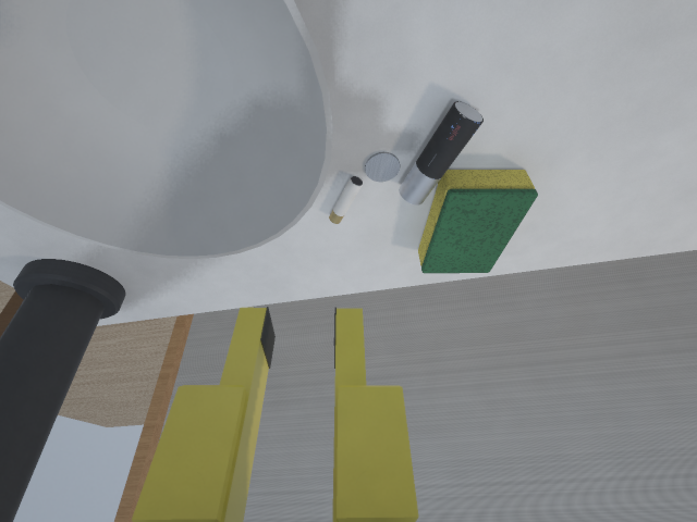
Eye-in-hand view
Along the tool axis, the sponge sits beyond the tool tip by 12 cm.
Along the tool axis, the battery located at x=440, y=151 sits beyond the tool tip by 12 cm.
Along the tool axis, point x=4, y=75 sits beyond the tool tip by 11 cm.
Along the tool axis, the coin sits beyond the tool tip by 14 cm.
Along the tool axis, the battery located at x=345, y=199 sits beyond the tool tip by 13 cm.
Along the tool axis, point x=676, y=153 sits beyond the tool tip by 14 cm.
